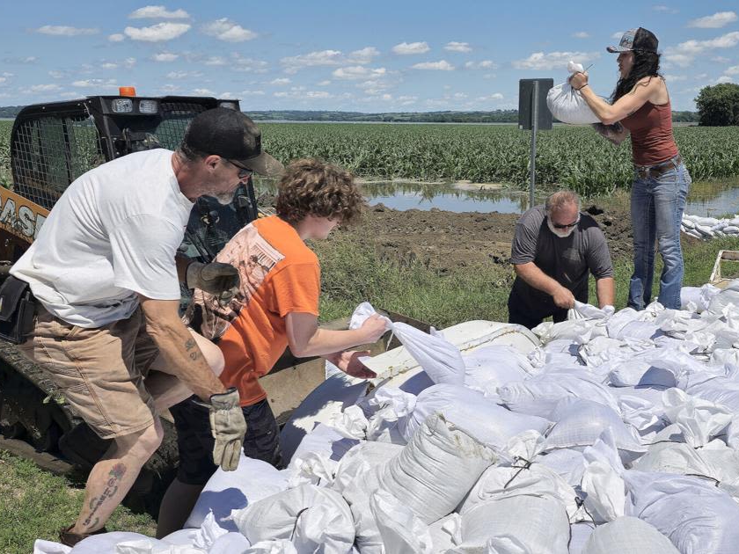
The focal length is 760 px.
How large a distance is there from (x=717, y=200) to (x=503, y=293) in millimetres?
13239

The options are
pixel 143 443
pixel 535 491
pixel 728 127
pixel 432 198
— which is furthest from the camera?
pixel 728 127

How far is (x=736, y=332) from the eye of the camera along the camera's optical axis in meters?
3.76

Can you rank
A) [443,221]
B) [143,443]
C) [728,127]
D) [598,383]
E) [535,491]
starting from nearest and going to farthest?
[535,491]
[143,443]
[598,383]
[443,221]
[728,127]

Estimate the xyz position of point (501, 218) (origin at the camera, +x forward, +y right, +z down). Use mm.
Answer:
(13124, 2292, -1019)

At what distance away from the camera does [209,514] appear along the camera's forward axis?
249 cm

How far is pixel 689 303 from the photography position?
444cm

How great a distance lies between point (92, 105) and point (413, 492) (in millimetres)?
2834

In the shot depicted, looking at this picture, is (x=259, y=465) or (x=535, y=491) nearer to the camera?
(x=535, y=491)

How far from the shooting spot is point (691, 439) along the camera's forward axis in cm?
267

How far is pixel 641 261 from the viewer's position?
16.5 ft

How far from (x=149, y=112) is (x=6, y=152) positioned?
89.5ft

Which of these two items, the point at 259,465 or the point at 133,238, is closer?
the point at 133,238

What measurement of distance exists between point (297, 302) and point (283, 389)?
5.54ft

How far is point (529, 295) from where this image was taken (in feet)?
17.0

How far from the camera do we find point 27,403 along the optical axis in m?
4.09

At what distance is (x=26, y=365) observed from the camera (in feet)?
12.9

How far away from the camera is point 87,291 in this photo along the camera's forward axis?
8.16ft

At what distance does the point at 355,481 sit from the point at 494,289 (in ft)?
18.4

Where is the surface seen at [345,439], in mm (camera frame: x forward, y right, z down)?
(3045, -96, 649)

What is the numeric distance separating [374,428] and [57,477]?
189 centimetres

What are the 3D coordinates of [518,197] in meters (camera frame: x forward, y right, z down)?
(19.70, 3.90, -2.08)

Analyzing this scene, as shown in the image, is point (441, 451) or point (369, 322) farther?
point (369, 322)
